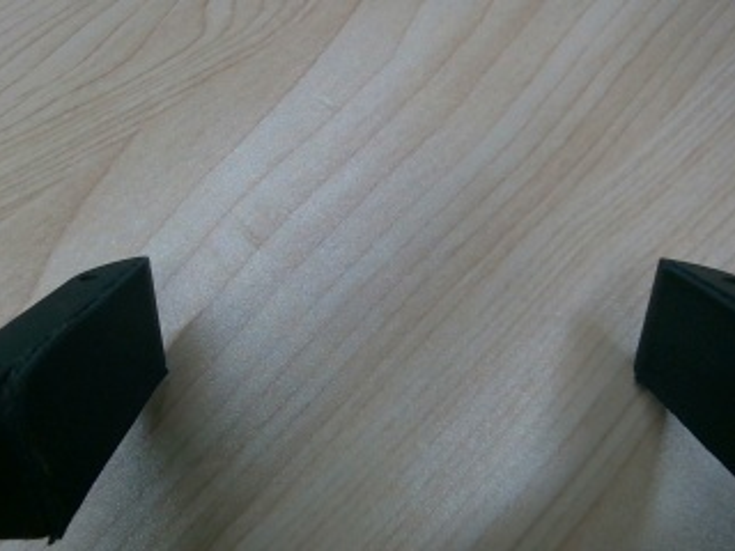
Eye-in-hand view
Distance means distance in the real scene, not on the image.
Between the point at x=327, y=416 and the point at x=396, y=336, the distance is 20 millimeters.
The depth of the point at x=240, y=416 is 92 millimeters.
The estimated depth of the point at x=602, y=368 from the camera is 97 millimeters.
